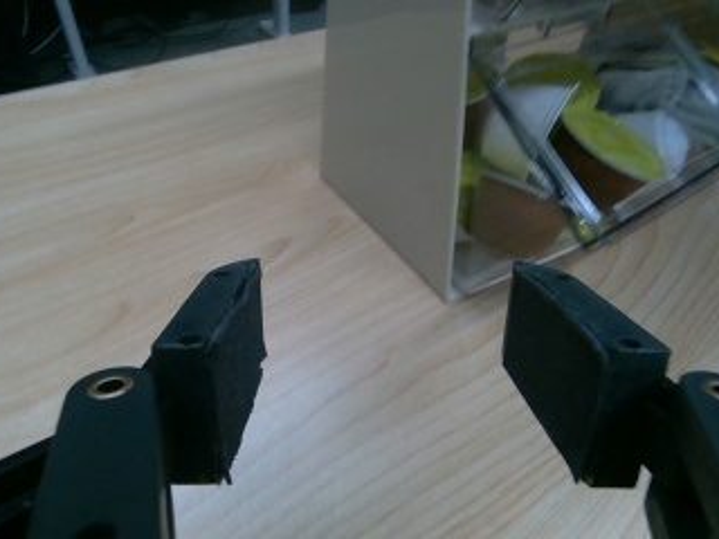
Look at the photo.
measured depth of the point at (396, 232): 27.4 centimetres
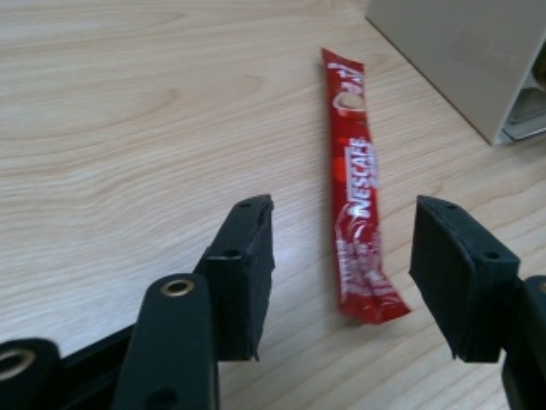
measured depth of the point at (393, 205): 15.7 centimetres
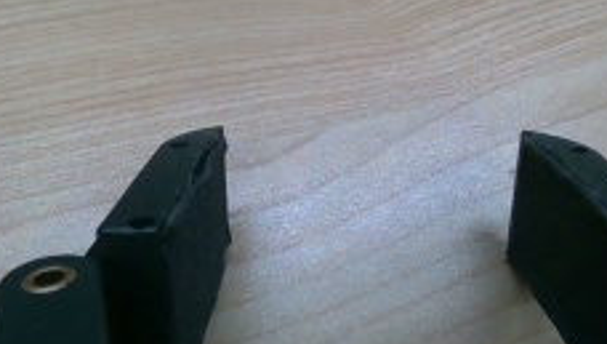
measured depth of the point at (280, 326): 10.3 centimetres
